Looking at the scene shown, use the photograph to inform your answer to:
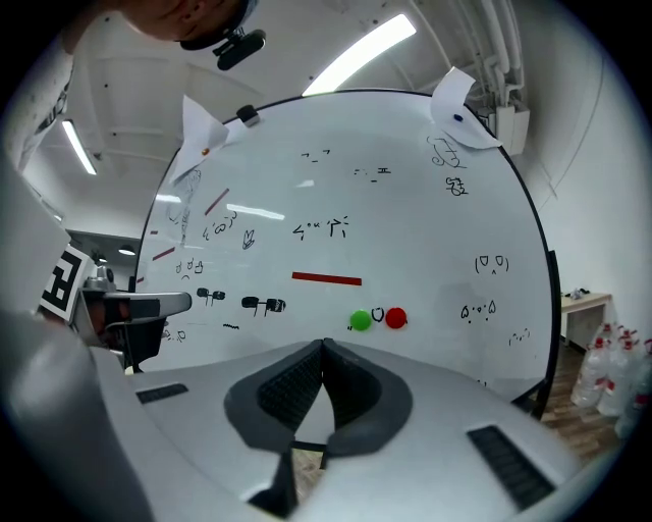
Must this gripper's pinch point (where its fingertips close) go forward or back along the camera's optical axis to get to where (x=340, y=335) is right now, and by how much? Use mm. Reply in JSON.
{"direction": "forward", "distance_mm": 100}

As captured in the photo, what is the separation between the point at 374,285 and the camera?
215 millimetres

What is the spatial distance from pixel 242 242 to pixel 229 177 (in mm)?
189

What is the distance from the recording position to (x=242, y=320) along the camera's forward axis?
23.1 cm

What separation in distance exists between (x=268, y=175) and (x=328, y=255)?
0.219 meters

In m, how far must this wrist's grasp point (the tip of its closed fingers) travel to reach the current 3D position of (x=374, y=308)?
0.128

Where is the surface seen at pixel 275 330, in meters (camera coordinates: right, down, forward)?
(-0.077, 0.106, 0.221)

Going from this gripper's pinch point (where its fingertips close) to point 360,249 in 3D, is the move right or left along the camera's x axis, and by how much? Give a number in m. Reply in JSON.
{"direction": "right", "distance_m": 0.059}

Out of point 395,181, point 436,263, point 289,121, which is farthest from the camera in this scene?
point 289,121

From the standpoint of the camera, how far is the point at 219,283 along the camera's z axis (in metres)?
0.252

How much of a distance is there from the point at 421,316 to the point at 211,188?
0.514 meters

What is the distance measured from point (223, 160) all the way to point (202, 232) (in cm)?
21.8

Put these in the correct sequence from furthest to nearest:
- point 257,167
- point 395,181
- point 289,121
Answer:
point 289,121 > point 257,167 > point 395,181

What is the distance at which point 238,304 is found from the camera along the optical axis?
238 millimetres

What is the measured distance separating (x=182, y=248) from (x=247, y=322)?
0.254 m

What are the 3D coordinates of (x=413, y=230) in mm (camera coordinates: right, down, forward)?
(139, -51, 223)

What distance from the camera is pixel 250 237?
26.2 centimetres

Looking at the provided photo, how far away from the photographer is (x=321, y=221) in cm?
24.7

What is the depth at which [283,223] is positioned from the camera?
257 mm

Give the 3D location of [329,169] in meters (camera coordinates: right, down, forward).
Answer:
(0.008, -0.178, 0.269)

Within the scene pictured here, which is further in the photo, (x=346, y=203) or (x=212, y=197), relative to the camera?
(x=212, y=197)

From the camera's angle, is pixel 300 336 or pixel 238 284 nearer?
pixel 300 336

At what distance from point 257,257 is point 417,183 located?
12.45 inches

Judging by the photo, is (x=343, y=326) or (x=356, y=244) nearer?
(x=343, y=326)

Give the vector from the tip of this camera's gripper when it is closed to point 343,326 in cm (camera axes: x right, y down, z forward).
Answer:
(3.3, 3.8, 10.3)

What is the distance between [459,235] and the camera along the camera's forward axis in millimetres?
210

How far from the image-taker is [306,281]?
230 millimetres
